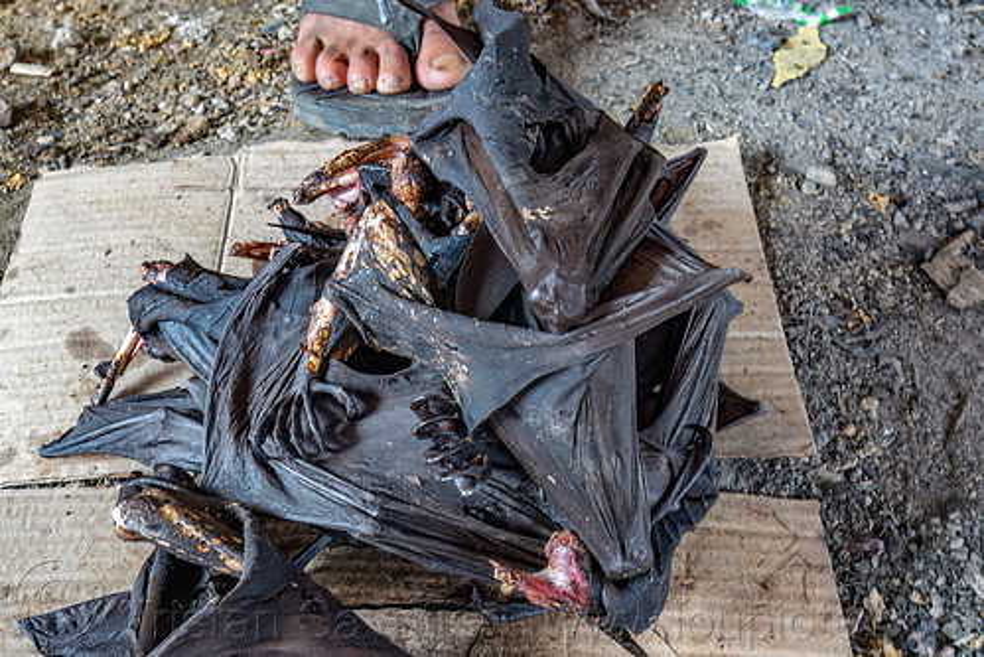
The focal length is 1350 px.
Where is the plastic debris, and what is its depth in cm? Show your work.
Pixel: (799, 56)
Endpoints: (773, 87), (819, 28)
Span in pixels = √((819 − 773)² + (87 − 28)²) = 75 px
Physical span ≈ 4.7 cm
Depth = focal length × physical span ÷ span in pixels = 1350 × 4.7 ÷ 75 = 84.6 cm
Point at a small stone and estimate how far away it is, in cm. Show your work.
Pixel: (949, 263)
Endpoints: (935, 283), (973, 231)
Span in pixels = √((973 − 935)² + (283 − 231)²) = 64 px
Physical span ≈ 3.4 cm
Depth = focal length × physical span ÷ span in pixels = 1350 × 3.4 ÷ 64 = 71.7 cm
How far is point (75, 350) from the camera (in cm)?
66.9
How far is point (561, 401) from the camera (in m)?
0.490
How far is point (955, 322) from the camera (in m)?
0.699
